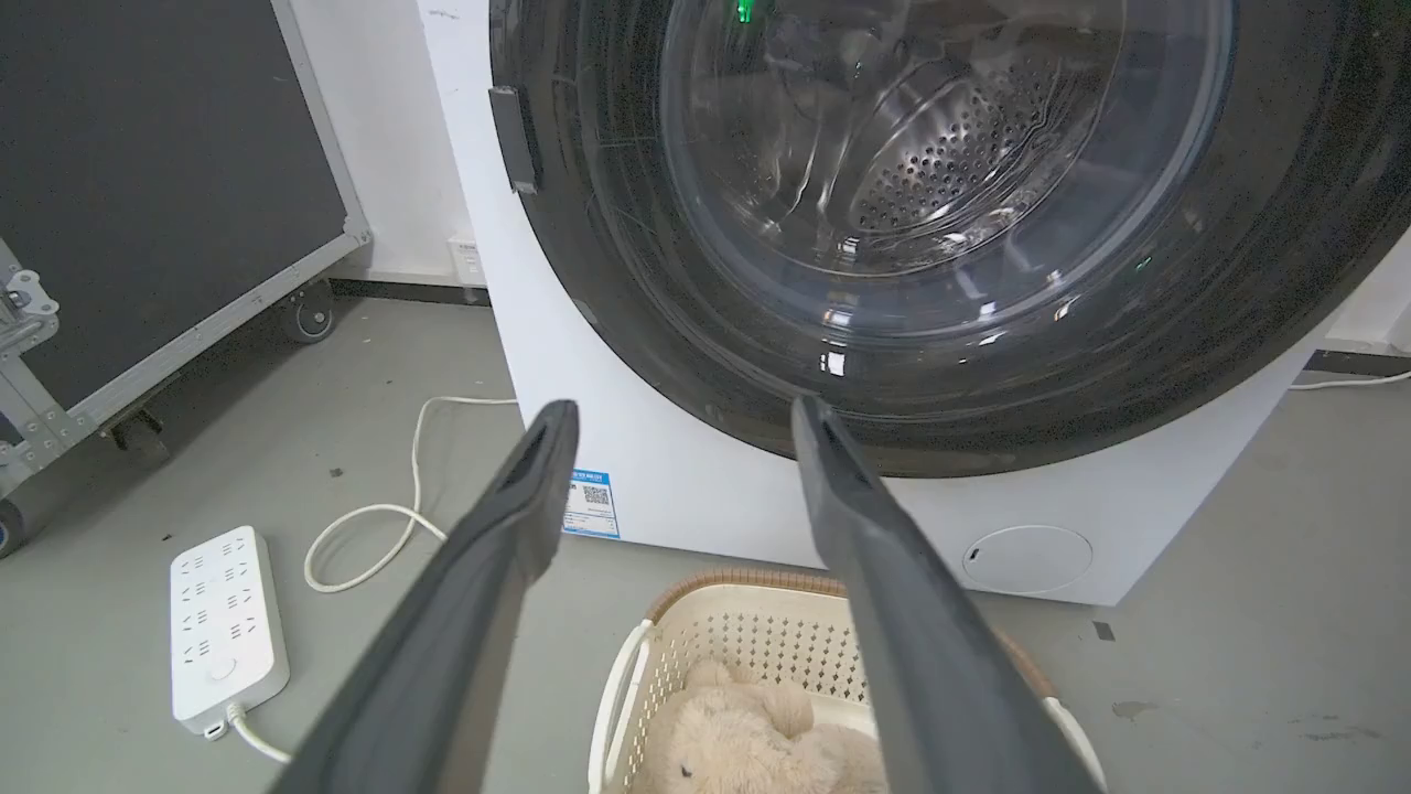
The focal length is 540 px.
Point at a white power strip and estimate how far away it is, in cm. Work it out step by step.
Pixel: (227, 635)
Edge pixels: (171, 642), (279, 623)
Apparent size = √((279 - 171)² + (642 - 623)²) = 110 px
Actual size ≈ 11.0 cm
Depth = focal length × actual size / apparent size = 540 × 11.0 / 110 = 54.0 cm
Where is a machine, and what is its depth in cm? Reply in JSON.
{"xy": [1006, 218], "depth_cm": 36.3}
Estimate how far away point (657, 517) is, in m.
0.563
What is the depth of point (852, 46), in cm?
32.4
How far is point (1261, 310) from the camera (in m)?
0.284
